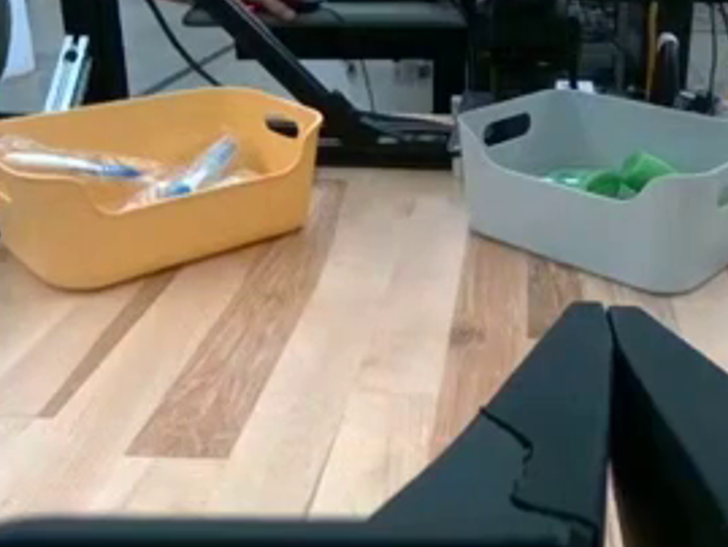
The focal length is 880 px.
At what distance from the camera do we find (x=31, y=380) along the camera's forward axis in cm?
47.8

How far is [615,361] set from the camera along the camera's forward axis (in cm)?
8.5

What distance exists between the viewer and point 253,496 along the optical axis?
1.262 ft

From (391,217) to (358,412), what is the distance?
0.821ft

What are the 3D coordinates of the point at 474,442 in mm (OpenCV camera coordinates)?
(9, 13, 70)

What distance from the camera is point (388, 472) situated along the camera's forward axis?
1.286ft

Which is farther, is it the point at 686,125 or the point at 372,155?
the point at 372,155

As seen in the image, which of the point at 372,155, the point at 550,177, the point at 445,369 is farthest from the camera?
the point at 372,155

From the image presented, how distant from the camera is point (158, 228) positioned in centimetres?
56.8

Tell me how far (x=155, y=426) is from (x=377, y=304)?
0.154m

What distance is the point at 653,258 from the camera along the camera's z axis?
1.697ft

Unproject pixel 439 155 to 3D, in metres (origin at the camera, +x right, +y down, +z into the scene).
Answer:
(0.067, -0.103, 0.762)

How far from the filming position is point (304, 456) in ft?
1.334

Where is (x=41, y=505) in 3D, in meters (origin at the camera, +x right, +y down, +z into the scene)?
(-0.126, 0.091, 0.389)

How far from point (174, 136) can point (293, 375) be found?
29.1 cm

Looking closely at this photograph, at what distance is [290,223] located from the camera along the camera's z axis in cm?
63.1

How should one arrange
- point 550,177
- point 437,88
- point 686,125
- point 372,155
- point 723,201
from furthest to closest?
point 437,88, point 372,155, point 550,177, point 686,125, point 723,201

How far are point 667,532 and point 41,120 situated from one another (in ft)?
2.028

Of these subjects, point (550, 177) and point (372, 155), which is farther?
point (372, 155)

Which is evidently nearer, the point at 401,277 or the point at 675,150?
the point at 401,277

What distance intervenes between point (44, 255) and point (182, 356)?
0.125 m

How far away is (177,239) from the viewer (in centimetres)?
58.0

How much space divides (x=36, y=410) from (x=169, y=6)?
0.488 m
